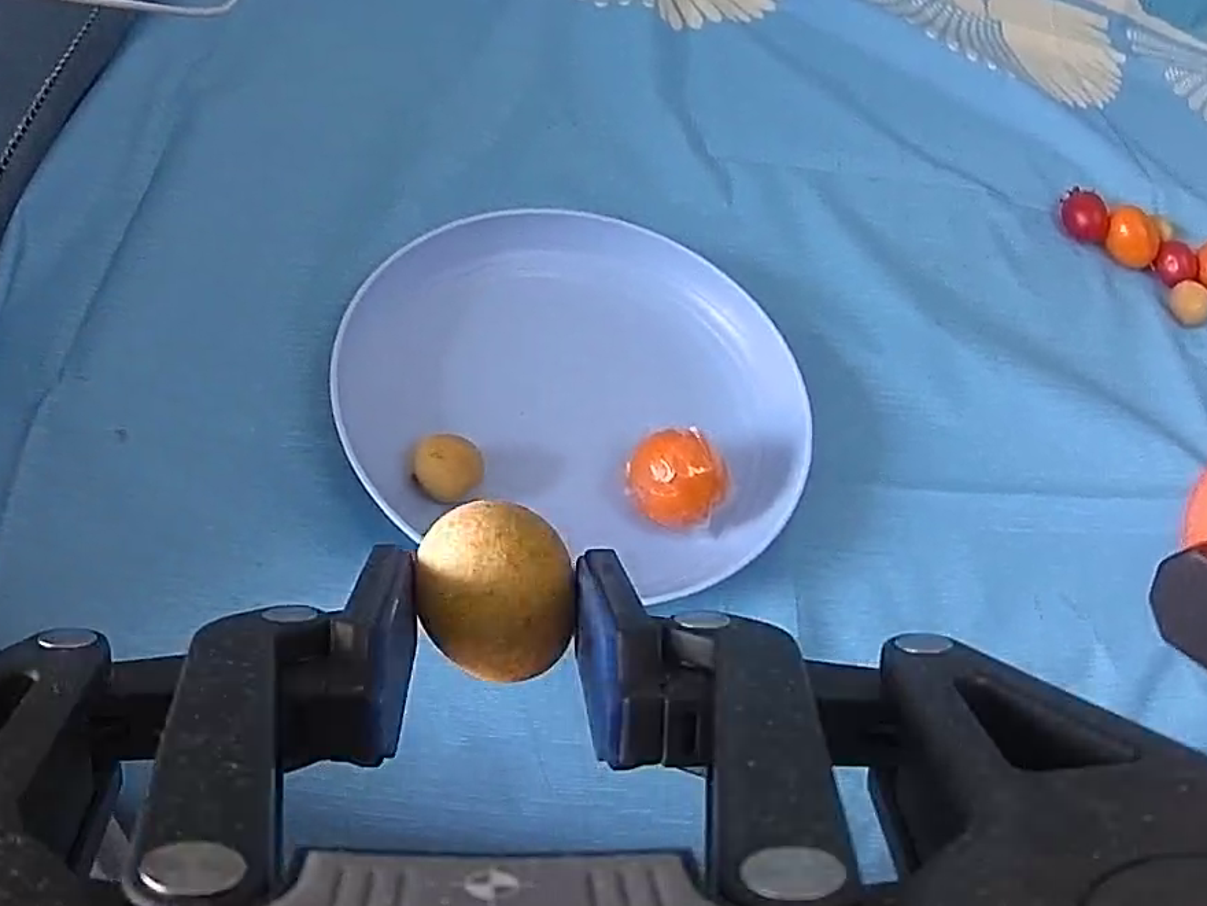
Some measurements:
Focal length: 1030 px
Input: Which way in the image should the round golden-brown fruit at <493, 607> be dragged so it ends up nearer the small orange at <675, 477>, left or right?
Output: right
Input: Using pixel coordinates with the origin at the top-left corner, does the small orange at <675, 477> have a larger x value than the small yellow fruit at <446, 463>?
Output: yes
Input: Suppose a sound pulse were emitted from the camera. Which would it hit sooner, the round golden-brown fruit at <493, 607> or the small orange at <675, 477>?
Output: the round golden-brown fruit
